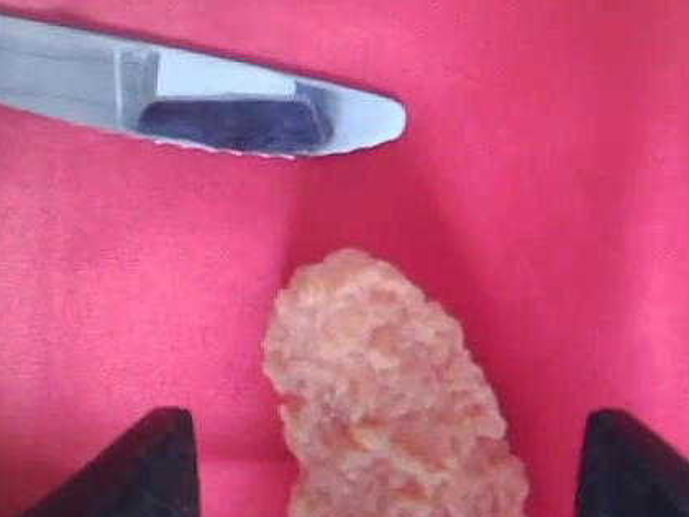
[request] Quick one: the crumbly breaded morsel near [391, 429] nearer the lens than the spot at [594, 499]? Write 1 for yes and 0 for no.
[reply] 0
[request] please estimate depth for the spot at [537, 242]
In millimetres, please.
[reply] ~153 millimetres
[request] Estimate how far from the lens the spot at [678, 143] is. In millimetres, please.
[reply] ~149 millimetres
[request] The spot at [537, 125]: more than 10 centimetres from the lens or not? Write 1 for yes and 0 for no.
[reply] 1
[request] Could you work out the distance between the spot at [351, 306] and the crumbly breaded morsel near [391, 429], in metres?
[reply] ~0.022 metres
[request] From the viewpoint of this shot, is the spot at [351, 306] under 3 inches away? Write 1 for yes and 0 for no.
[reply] 0
